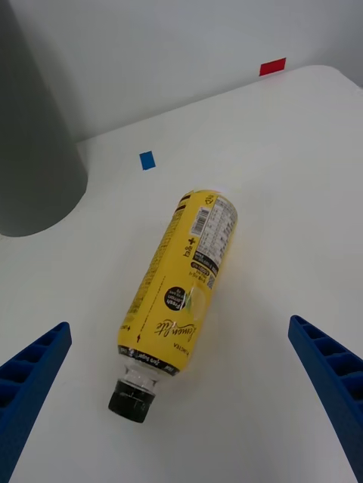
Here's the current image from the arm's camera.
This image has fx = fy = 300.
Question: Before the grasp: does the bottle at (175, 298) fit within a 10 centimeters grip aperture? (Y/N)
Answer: Y

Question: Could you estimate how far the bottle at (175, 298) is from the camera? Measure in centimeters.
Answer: 23.7 centimeters

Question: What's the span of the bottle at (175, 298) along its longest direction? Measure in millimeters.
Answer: 204 millimeters

